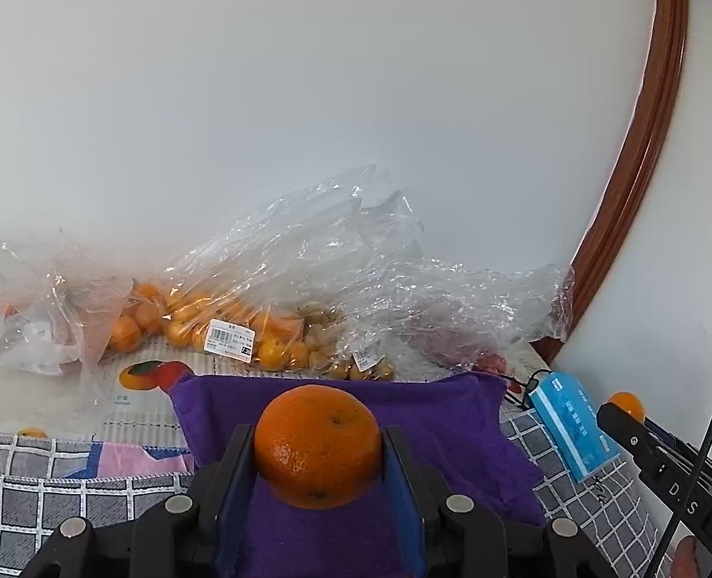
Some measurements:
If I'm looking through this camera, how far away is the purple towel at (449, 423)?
39.8cm.
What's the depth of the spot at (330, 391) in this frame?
11.3cm.
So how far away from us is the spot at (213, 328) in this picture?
37.4cm.
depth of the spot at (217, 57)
30.9cm.
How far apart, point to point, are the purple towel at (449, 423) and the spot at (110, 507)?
36.4cm.
